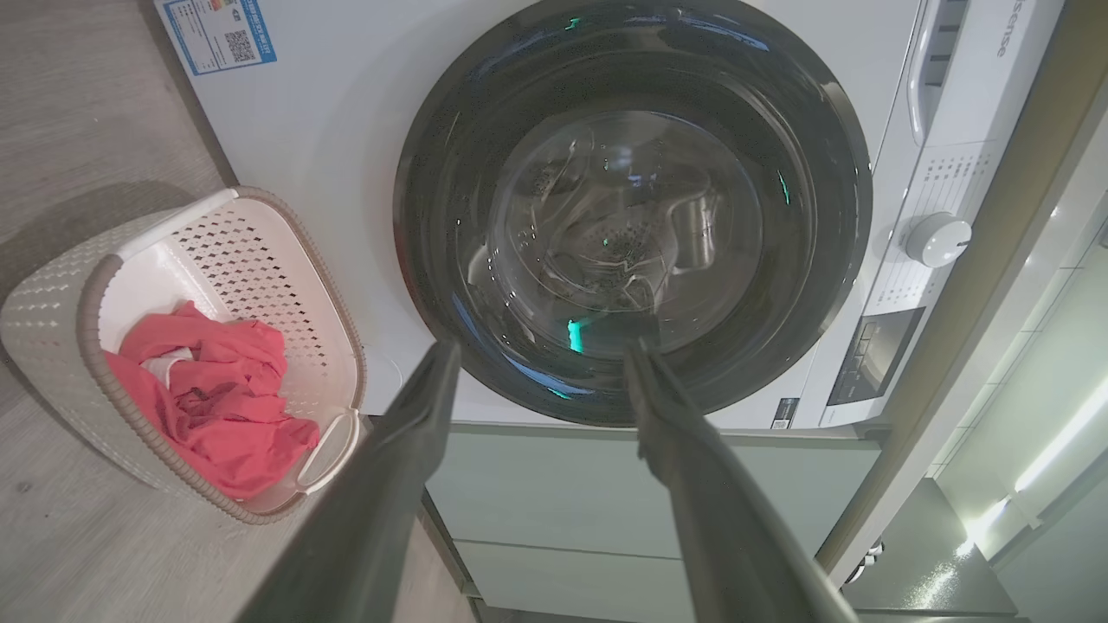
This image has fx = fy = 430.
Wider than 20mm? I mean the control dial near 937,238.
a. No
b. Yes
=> b
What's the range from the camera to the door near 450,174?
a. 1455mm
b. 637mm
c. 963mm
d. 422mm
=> d
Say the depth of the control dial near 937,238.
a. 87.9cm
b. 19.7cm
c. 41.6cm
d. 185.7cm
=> c
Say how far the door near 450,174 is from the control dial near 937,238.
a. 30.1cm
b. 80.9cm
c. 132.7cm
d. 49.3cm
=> d
